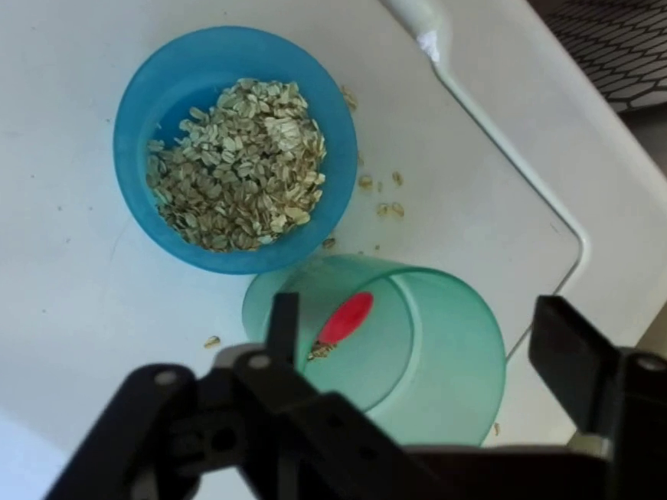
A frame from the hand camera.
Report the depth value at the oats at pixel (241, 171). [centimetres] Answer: 30.8 centimetres
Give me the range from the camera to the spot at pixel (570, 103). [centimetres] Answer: 39.9 centimetres
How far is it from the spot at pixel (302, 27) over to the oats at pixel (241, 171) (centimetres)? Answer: 9.4 centimetres
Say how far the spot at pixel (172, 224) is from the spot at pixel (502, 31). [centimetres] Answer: 25.0 centimetres
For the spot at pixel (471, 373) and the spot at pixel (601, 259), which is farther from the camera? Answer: the spot at pixel (601, 259)
